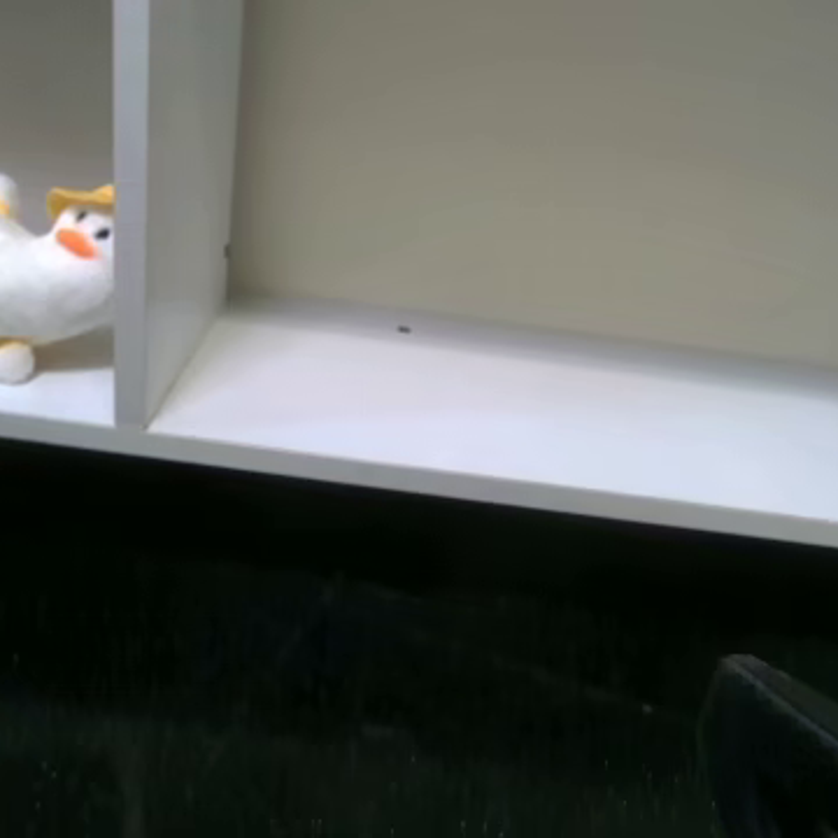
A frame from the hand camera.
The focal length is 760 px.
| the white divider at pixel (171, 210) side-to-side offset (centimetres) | 8.8 to the left |
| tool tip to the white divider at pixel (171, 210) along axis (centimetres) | 24.1 |
